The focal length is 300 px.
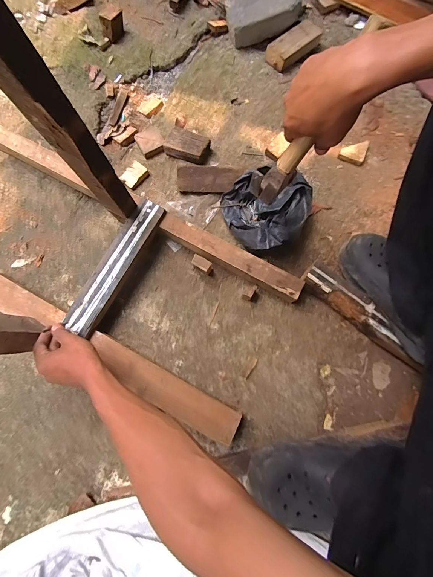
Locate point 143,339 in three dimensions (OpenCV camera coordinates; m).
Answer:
(-0.146, 0.097, 0.599)

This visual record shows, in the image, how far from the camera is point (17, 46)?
0.225 m

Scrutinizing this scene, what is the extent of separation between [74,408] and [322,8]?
1183 millimetres

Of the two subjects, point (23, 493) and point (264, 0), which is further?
point (264, 0)

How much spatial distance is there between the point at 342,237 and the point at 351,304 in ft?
0.511

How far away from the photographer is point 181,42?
0.747 m

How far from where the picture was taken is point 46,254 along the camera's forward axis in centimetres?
63.0

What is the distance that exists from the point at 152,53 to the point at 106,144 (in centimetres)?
30.5

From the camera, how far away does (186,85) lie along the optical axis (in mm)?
723

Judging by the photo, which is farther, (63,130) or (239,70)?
(239,70)

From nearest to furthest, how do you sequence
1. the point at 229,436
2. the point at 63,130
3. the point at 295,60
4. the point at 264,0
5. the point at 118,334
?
the point at 63,130 < the point at 229,436 < the point at 118,334 < the point at 264,0 < the point at 295,60

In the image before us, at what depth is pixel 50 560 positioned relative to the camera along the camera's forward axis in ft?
1.581

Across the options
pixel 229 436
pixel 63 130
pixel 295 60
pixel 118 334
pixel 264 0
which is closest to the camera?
pixel 63 130

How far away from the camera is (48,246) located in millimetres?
634

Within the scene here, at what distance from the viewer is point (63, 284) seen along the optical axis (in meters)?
0.616

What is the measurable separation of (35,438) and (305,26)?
111.3 cm

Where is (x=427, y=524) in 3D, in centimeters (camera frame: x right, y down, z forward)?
(17.3, 19.2, 28.5)

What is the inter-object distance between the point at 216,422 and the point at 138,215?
15.93 inches

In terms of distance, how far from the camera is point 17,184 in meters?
0.649

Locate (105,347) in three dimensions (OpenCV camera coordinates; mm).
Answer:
(-206, 104, 553)

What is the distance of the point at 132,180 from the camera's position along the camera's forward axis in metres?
0.650

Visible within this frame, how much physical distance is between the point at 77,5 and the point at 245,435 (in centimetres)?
118.0

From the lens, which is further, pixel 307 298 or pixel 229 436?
pixel 307 298
